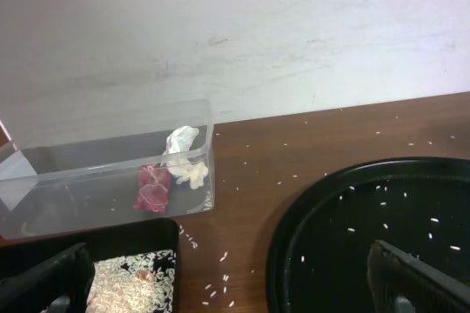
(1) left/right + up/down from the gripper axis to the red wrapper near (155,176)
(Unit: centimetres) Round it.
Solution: Left: 9 centimetres / down: 9 centimetres.
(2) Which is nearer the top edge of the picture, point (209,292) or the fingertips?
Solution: The fingertips.
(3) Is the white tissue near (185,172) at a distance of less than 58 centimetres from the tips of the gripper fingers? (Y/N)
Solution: Y.
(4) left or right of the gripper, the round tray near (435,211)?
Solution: Right.
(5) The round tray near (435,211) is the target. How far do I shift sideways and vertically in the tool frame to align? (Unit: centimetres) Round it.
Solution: Right: 23 centimetres / down: 12 centimetres.
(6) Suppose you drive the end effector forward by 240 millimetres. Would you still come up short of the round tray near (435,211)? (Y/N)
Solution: N.
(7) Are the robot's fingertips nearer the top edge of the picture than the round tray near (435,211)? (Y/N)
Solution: N.
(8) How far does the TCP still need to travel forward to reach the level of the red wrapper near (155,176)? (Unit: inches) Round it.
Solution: 8 inches.
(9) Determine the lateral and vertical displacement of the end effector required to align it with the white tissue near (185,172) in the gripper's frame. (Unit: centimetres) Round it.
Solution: Left: 5 centimetres / down: 9 centimetres.
